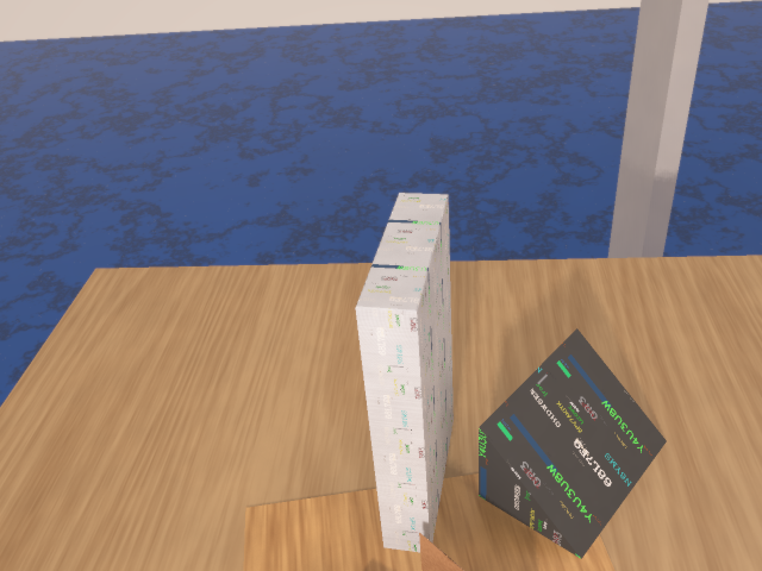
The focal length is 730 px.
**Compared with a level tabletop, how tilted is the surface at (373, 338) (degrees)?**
90

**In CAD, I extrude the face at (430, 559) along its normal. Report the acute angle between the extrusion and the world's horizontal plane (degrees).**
0

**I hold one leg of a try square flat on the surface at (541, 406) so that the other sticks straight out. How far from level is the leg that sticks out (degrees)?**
49

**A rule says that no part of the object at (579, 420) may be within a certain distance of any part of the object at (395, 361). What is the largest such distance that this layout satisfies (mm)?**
31

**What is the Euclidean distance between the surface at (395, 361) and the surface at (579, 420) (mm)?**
230

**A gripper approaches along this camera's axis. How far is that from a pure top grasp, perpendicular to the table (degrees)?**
54

